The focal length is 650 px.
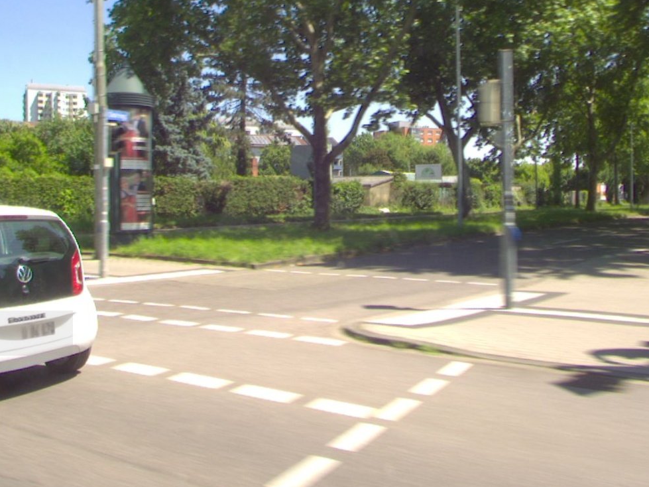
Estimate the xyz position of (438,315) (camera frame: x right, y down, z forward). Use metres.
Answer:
(1.55, 0.94, 9.11)

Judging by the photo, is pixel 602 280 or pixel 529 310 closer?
pixel 529 310

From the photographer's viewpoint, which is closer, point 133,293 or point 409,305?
point 409,305

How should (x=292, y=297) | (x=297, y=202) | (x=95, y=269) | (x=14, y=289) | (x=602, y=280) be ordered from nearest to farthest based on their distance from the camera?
1. (x=14, y=289)
2. (x=95, y=269)
3. (x=292, y=297)
4. (x=602, y=280)
5. (x=297, y=202)

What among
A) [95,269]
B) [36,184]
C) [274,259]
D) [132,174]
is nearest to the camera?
[95,269]

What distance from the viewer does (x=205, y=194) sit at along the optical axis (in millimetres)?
41664

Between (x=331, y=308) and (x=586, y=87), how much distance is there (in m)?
48.7

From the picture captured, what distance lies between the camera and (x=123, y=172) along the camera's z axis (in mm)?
18382

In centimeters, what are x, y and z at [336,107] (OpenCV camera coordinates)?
(45, -500, 2453)

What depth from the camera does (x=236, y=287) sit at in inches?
475

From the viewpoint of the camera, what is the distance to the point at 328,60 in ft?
87.7

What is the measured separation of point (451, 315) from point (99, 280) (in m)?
5.20

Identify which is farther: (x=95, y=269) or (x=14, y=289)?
(x=95, y=269)

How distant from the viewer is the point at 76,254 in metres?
5.16

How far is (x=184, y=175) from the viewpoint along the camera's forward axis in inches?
1604

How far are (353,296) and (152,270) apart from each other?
5.79 meters

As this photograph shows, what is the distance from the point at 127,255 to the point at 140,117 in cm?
402

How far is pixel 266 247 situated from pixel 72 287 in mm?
12478

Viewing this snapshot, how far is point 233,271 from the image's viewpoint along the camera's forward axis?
14877mm

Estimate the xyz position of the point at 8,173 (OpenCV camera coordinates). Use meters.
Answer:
(-17.27, -3.66, 34.71)

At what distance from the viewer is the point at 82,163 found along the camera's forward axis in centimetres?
3607

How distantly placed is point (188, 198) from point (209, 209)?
197 cm

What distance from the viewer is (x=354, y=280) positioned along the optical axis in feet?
43.3
